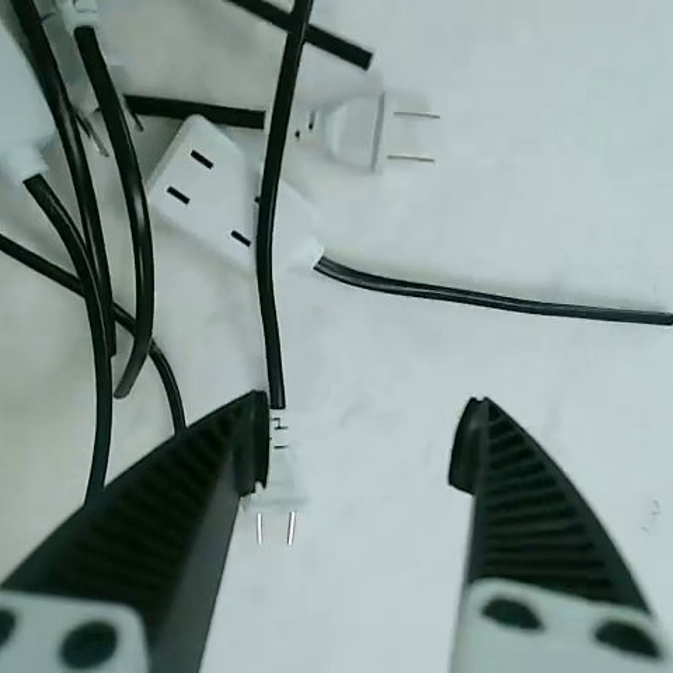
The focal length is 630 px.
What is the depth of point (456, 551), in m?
0.243
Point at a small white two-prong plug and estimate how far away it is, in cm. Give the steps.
Location: (368, 132)
Endpoints: (360, 95), (373, 171)
Span in pixels = sqrt((373 - 360)**2 + (171 - 95)**2) = 77 px
Real span ~ 2.3 cm
Distance = focal length * real span / span in pixels = 630 * 2.3 / 77 = 18.8 cm
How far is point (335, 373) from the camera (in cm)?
21.8
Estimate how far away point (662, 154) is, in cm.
20.4
